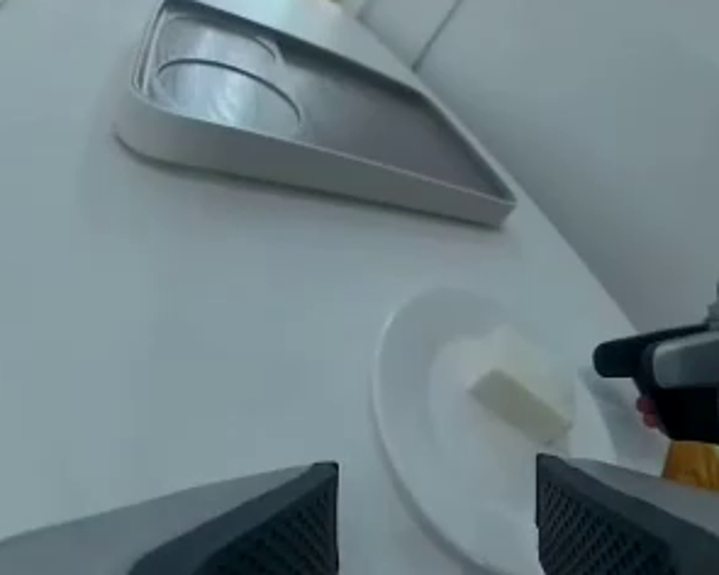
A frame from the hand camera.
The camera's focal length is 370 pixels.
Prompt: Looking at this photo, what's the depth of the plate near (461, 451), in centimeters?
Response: It's roughly 15.9cm from the lens.

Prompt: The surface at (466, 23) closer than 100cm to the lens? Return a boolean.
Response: True

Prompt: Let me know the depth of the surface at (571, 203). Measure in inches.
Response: That's 22.1in.

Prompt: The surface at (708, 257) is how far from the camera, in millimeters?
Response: It's 400mm away.

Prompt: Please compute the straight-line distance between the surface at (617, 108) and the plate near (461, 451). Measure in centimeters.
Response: approx 62.1cm

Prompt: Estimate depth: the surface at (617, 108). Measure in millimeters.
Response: About 478mm.

